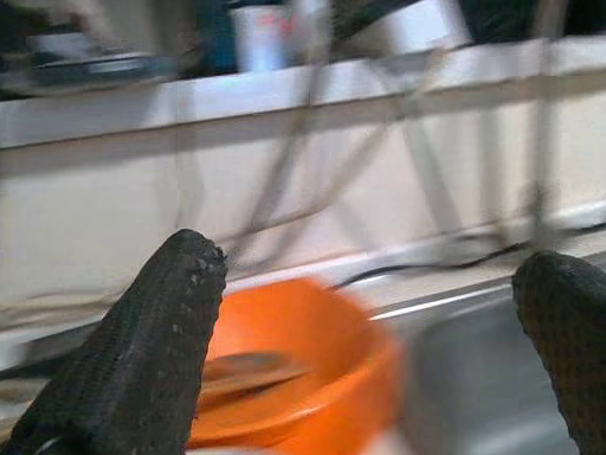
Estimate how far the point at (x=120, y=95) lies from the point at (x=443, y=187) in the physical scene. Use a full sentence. The straight-line distance between the point at (x=443, y=187) and the point at (x=120, y=95) is 0.346 m.
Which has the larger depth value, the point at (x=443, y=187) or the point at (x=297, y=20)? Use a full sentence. Comparing the point at (x=297, y=20) and the point at (x=443, y=187), the more distant object is the point at (x=443, y=187).
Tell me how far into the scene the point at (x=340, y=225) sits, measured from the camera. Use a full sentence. The distance from the camera to the point at (x=340, y=225) is 0.521 m.
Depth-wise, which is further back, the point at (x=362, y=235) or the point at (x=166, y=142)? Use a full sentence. Depth comparison of the point at (x=362, y=235) and the point at (x=166, y=142): the farther is the point at (x=362, y=235).
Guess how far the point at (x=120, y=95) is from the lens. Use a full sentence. The point at (x=120, y=95) has a depth from the camera of 0.418 m.
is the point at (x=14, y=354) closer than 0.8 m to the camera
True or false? true
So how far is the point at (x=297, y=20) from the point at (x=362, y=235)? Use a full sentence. As the crow flies, the point at (x=297, y=20) to the point at (x=362, y=235) is 0.229 m.
